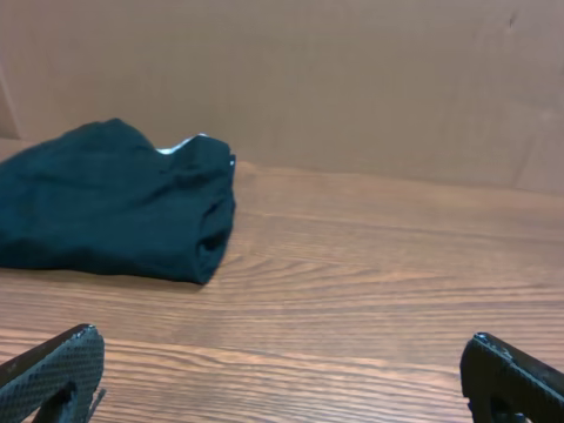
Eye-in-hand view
The forward distance from the fingertips along the gripper's axis to the black garment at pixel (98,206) is 282 mm.
For the fingers to line up with the black garment, the hand should shift 193 mm left.
